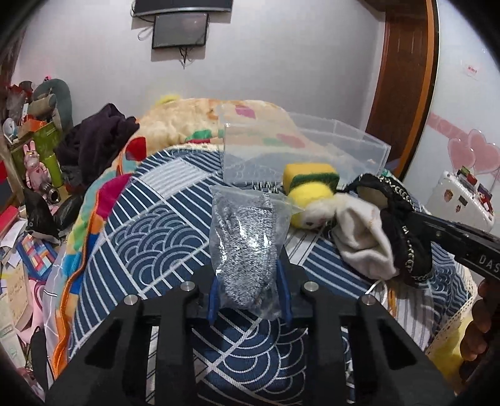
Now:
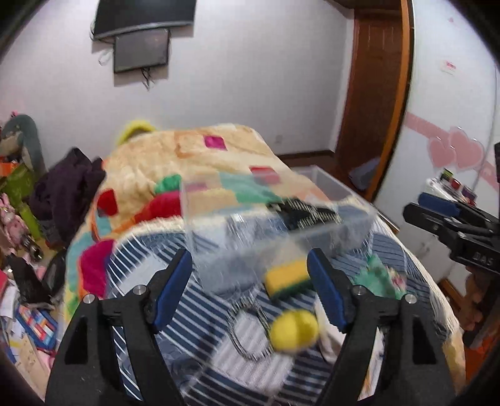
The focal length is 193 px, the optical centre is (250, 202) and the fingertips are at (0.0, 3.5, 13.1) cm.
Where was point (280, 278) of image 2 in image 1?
[300, 169]
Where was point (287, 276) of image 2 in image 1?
[306, 168]
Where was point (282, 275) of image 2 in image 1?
[302, 168]
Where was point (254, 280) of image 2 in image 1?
[272, 181]
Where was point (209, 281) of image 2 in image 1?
[231, 175]
